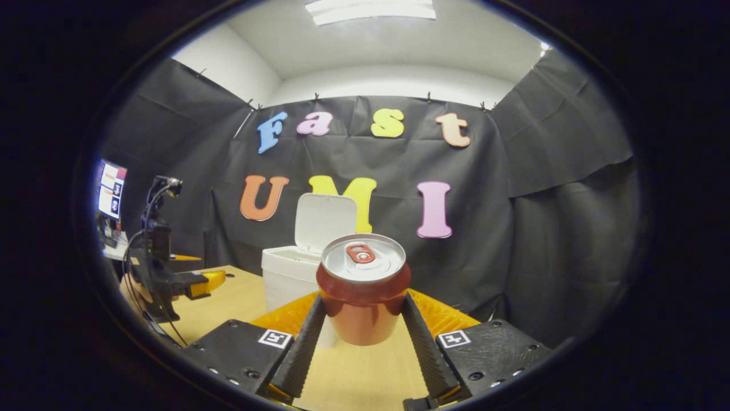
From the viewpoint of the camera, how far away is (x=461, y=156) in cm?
82.2

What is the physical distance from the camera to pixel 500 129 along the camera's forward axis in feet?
2.494

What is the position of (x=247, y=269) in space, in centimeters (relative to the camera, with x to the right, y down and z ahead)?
(-69.8, 38.1, 83.6)

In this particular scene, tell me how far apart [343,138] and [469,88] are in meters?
1.104

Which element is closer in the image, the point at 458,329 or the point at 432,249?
the point at 458,329

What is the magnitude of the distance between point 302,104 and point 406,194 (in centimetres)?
107.0

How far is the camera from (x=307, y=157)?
3.163 ft

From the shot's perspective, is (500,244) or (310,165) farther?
(310,165)

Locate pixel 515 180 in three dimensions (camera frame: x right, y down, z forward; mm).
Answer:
(749, -180, 680)

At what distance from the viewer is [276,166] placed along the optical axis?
0.966 metres

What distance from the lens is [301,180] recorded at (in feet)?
3.088

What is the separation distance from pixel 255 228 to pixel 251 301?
0.490 m

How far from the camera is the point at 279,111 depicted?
3.483 feet

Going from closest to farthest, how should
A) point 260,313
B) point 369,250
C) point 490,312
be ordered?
point 369,250, point 260,313, point 490,312

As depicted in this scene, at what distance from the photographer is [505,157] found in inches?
29.47

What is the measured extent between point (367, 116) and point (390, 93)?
325mm

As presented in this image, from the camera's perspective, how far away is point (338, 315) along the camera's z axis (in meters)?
0.104

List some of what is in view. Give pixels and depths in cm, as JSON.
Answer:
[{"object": "counter", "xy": [239, 297], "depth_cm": 51.2}, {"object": "bin", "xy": [288, 277], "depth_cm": 34.0}]
